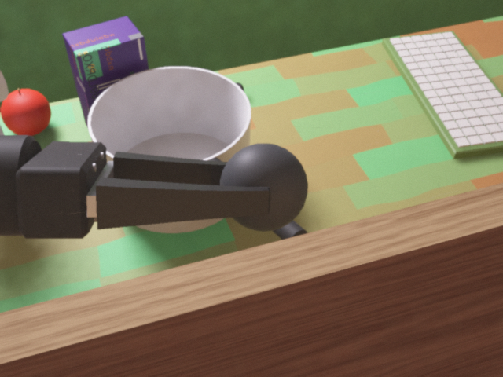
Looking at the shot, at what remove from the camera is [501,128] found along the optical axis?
89.1 cm

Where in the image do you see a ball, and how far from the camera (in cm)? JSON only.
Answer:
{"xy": [273, 175], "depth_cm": 37.1}

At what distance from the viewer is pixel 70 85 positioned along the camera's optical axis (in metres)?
1.33

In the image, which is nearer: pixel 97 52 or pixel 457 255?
pixel 457 255

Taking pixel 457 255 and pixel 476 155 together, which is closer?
pixel 457 255

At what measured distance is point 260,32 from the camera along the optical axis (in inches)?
54.64

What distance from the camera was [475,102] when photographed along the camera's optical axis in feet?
3.06

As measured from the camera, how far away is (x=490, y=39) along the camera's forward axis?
3.558ft

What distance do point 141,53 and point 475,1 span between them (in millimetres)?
1031

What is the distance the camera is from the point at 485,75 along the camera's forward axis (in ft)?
3.23

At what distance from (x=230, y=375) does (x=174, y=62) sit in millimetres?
1186

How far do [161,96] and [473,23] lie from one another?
61.5 centimetres

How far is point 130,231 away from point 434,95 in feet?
1.65

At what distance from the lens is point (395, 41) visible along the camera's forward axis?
1052mm

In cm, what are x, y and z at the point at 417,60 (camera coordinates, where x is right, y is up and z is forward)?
(27.2, 21.1, 101.2)

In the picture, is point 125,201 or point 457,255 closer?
point 457,255

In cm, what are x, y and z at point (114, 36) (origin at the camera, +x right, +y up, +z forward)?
(-18.0, 20.0, 81.1)

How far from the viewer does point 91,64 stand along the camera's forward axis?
0.80m
